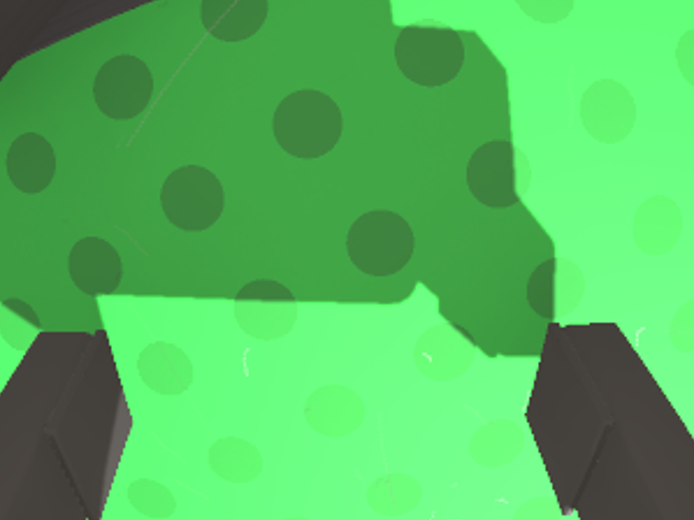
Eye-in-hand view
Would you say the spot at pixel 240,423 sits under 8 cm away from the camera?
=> no
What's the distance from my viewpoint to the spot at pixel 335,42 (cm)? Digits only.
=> 9.2
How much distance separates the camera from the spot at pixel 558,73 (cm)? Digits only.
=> 9.3
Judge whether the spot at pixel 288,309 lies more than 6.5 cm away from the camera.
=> yes
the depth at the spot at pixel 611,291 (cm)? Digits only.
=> 10.2
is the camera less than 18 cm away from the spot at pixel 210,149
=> yes
